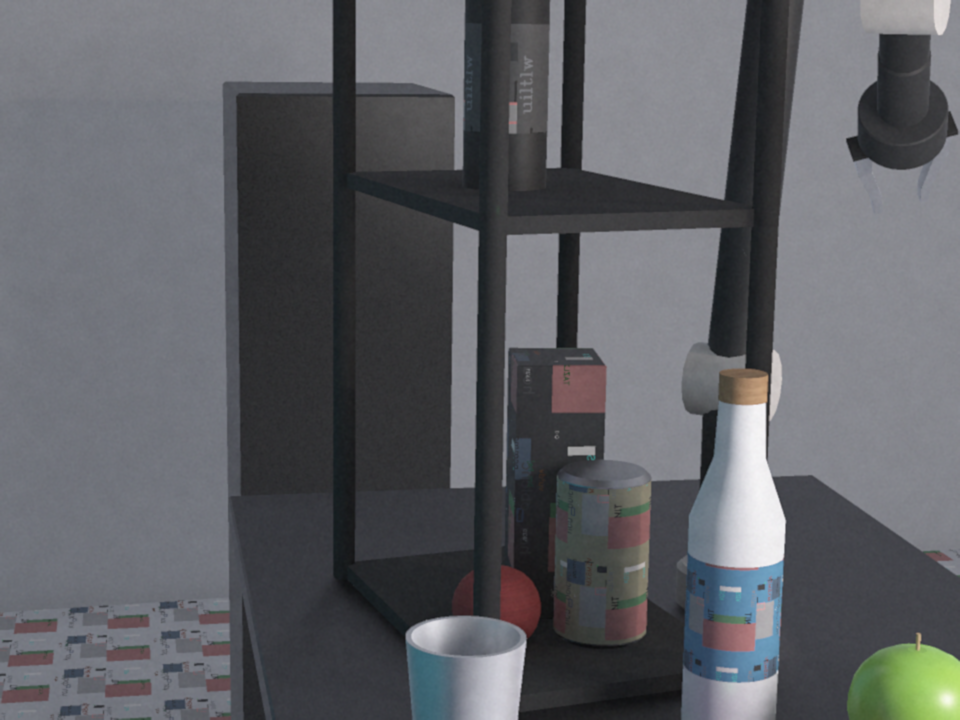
Input: What's the additional depth of point x=531, y=568 compared with the bottle near x=735, y=566? Answer in metres. Tell me briefly.
Output: The depth of point x=531, y=568 exceeds that of the bottle near x=735, y=566 by 0.20 metres.
Input: What's the additional depth of point x=634, y=312 compared with point x=343, y=6? Answer in metres. Tell me briefly.
Output: The depth of point x=634, y=312 exceeds that of point x=343, y=6 by 2.40 metres.
Input: What's the additional depth of point x=930, y=542 compared with the can near x=602, y=553? Answer in metres. Tell me briefly.
Output: The depth of point x=930, y=542 exceeds that of the can near x=602, y=553 by 2.79 metres.
